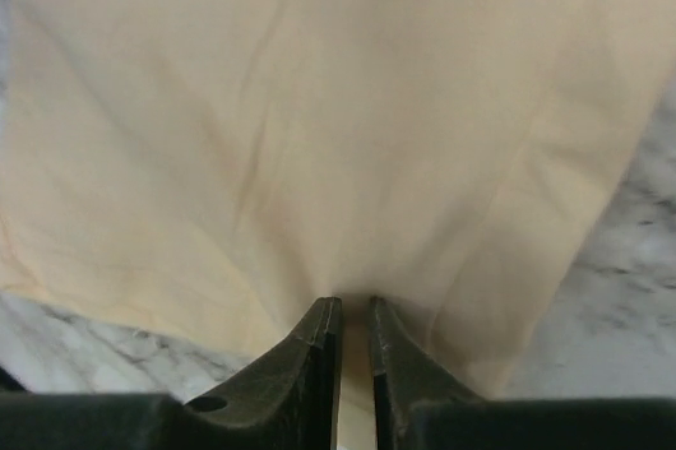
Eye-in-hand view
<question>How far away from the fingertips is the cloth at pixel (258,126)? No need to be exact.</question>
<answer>Approx. 6 centimeters.</answer>
